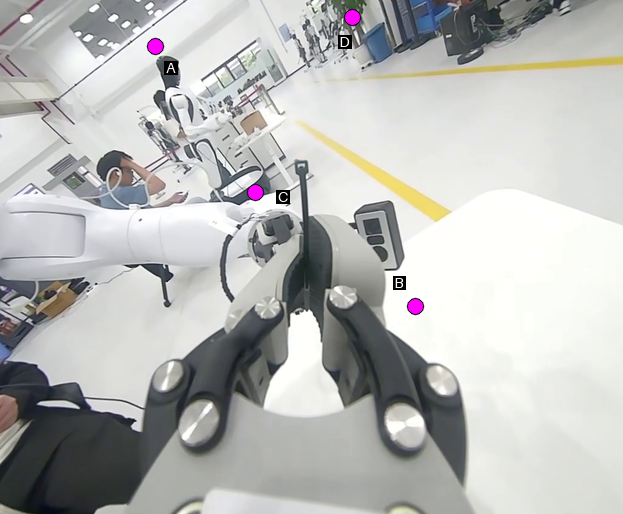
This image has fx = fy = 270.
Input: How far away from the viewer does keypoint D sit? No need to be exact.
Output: I'd say 4.1m.
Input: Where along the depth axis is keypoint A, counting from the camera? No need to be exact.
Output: Estimated at 4.9m.
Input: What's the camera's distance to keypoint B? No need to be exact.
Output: Depth: 0.4m.
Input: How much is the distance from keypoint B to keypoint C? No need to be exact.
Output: Just about 2.5m.
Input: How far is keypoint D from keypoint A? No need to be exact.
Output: 3.9m or so.
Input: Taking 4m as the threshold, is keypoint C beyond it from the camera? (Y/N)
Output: N
